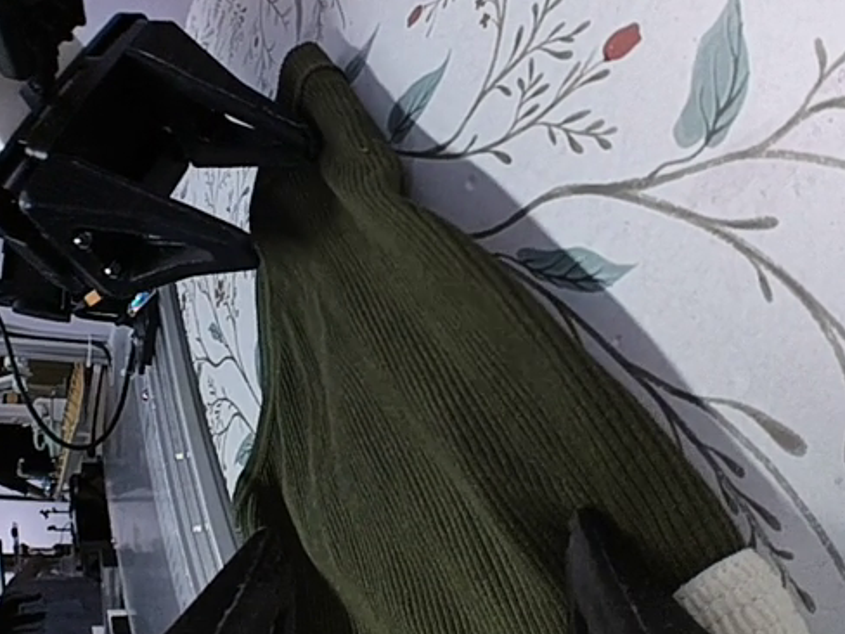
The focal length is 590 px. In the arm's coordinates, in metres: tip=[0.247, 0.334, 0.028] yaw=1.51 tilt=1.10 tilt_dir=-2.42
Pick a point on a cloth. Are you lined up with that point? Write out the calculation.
Cloth: pixel (440, 432)
Spot straight below the gripper: (508, 534)
Gap right in the picture ~ -0.020 m
Gap up in the picture ~ 0.020 m
Picture right, in the arm's axes = (cos(yaw), sin(yaw)) = (cos(1.51), sin(1.51)) = (0.061, 0.998)
Picture up, in the arm's axes = (-sin(yaw), cos(yaw)) = (-0.998, 0.061)
Move = gap right * picture right + gap up * picture up = -0.020 * (0.061, 0.998) + 0.020 * (-0.998, 0.061) = (-0.021, -0.019) m
Goal = tip + move = (0.247, 0.334) + (-0.021, -0.019) = (0.226, 0.315) m
Length of the move = sqrt((-0.021)**2 + (-0.019)**2) = 0.028 m
Lined up (within 0.02 m)? 0.028 >= 0.02, so no
